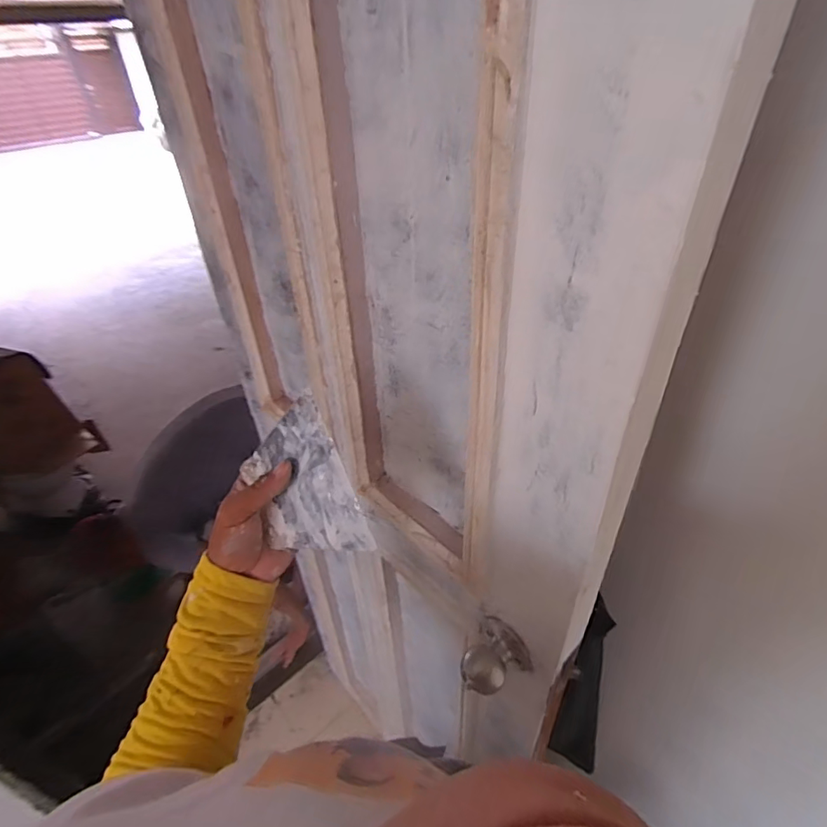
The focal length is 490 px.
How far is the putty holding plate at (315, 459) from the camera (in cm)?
42.6
